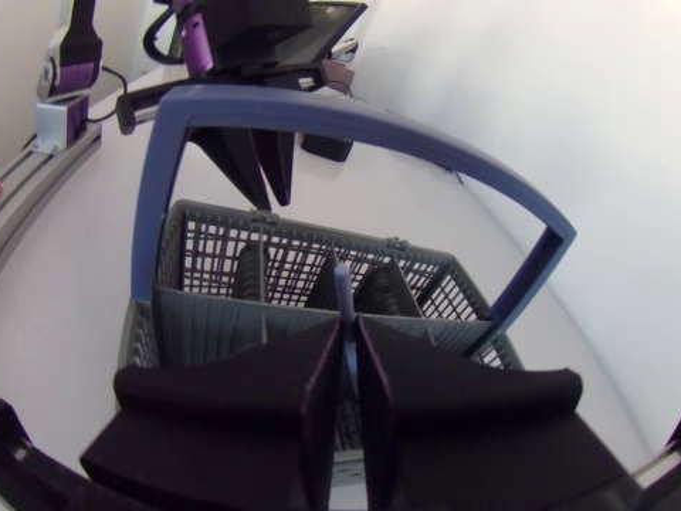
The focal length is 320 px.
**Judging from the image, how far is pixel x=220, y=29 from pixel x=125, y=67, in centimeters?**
267.3 centimeters

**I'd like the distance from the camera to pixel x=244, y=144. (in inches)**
7.2 inches

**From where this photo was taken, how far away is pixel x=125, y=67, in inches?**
71.0 inches

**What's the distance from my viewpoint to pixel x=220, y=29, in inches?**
6.0 inches

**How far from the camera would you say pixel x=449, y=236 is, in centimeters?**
58.5 centimeters

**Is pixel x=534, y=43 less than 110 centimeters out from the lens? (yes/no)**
yes

